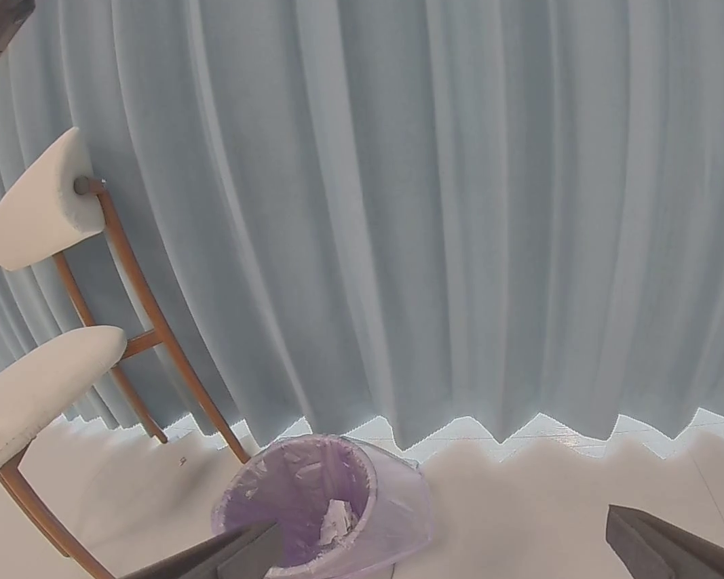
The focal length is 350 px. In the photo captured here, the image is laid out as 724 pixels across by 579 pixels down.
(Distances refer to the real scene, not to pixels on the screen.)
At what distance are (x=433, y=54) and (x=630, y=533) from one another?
60.7 centimetres

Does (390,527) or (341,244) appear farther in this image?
(341,244)

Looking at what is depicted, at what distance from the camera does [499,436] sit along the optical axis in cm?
66.9

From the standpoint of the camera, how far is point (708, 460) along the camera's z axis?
1.484 ft

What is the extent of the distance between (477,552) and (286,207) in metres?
0.69

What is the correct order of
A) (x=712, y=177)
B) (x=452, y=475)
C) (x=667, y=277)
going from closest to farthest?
(x=712, y=177), (x=667, y=277), (x=452, y=475)

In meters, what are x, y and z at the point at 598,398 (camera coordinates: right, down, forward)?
(0.469, 0.210, 0.569)

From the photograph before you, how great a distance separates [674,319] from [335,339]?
671mm

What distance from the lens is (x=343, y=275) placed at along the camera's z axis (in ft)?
2.29

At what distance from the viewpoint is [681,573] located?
3.6 cm

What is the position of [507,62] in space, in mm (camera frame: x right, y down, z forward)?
(178, -318, 415)

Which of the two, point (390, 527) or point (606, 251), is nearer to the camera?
point (390, 527)

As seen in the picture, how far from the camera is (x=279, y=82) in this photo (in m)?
0.54

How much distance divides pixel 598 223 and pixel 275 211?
0.53 meters

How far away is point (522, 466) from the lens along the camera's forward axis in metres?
0.62

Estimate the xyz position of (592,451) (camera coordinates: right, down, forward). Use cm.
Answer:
(49.0, 34.5, 59.3)

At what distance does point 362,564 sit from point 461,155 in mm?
594

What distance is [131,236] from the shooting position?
0.72 m

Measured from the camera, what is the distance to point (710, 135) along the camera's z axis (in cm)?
34.8

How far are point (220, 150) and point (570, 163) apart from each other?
0.55m

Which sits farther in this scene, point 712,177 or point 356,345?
point 356,345

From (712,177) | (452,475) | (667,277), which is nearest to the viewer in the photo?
(712,177)

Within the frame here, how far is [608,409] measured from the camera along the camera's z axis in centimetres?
56.4
